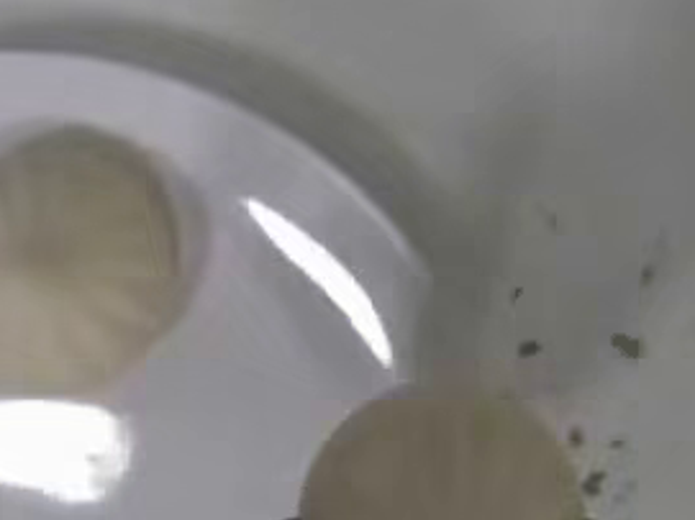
Operator: Let me know the depth of point (675, 341).
A. 13.0 inches
B. 19.8 inches
Robot: A
Operator: How much distance lies between point (226, 480) and point (614, 142), point to point?
A. 7.8 inches
B. 3.8 inches
Robot: A
Operator: What's the camera's distance to point (427, 270)?
A. 11.7 inches
B. 21.1 inches
C. 3.6 inches
D. 6.5 inches
Robot: A
